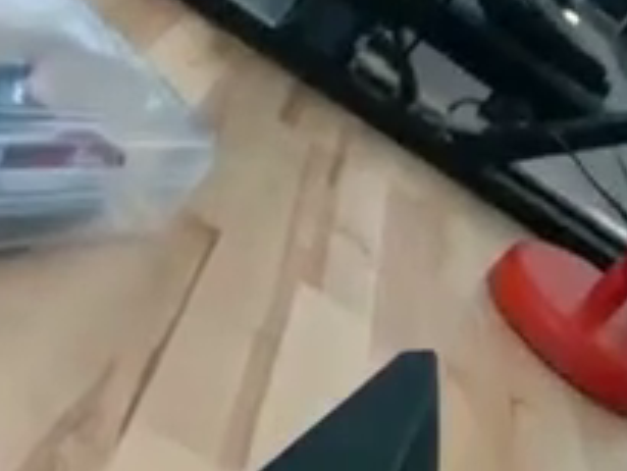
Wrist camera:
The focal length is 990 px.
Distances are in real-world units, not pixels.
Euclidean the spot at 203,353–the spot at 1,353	7.3 centimetres
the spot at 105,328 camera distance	33.9 centimetres
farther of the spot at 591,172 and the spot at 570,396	the spot at 591,172
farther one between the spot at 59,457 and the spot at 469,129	the spot at 469,129
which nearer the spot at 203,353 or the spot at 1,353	the spot at 1,353
